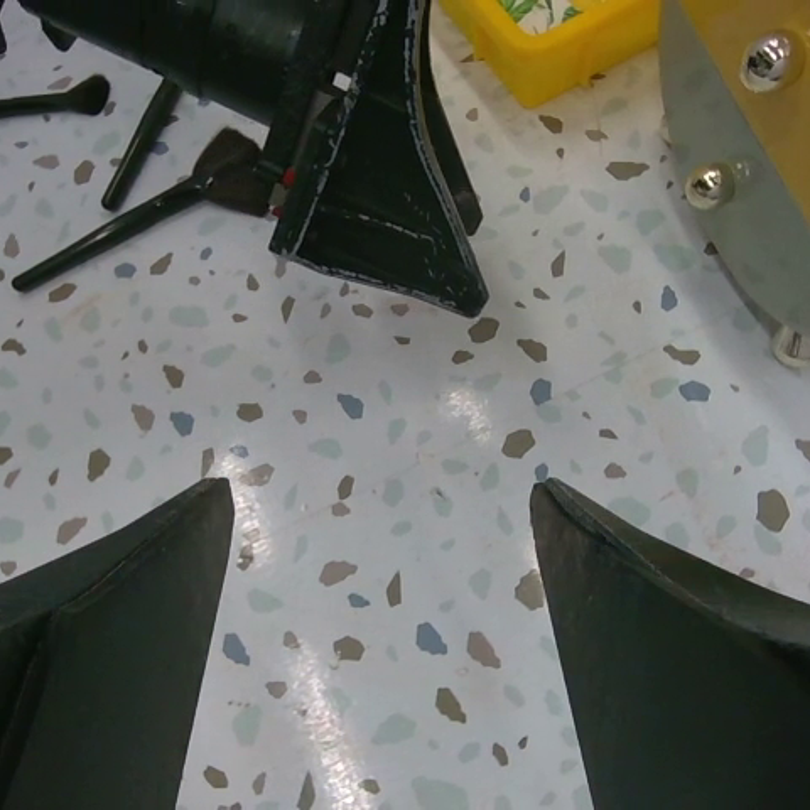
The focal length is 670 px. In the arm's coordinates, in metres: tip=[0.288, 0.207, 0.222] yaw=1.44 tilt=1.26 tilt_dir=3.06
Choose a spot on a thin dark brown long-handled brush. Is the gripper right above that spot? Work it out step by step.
Thin dark brown long-handled brush: pixel (223, 178)
Where the gripper would land: (441, 598)
Offset right in the image ≈ -0.136 m
Offset up in the image ≈ 0.270 m
Image right, in the arm's axes = (cos(yaw), sin(yaw)) = (cos(1.44), sin(1.44)) = (0.130, 0.991)
Image up, in the arm's axes = (-sin(yaw), cos(yaw)) = (-0.991, 0.130)
Move = offset right × image right + offset up × image up = -0.136 × (0.130, 0.991) + 0.270 × (-0.991, 0.130) = (-0.285, -0.100) m
Target = tip + move = (0.288, 0.207) + (-0.285, -0.100) = (0.003, 0.107) m
Length of the move = √((-0.285)² + (-0.100)²) = 0.302 m
Lined up (within 0.02 m)? 0.302 ≥ 0.02, so no
